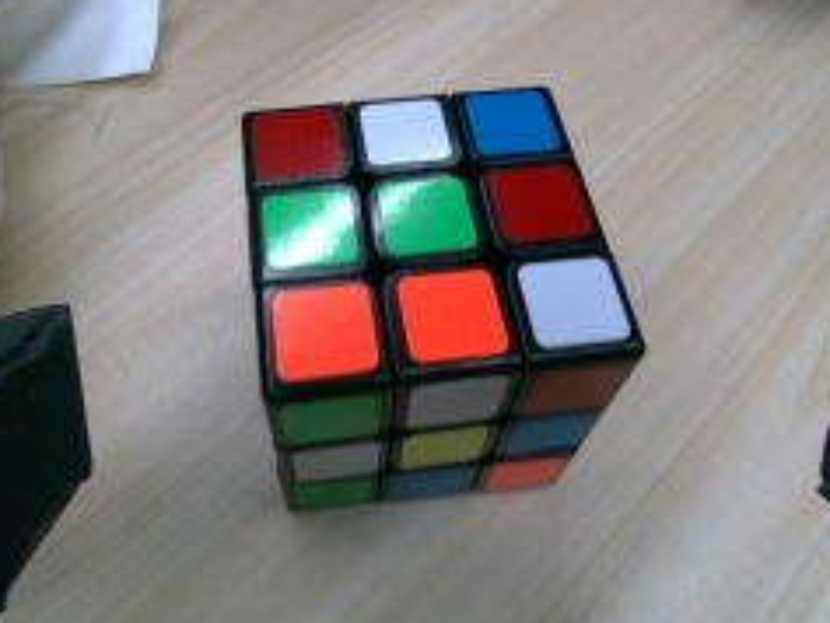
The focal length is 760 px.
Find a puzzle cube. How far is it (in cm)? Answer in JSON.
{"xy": [450, 337], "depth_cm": 10.9}
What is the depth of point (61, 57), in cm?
21.5
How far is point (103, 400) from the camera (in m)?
0.165
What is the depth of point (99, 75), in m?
0.215
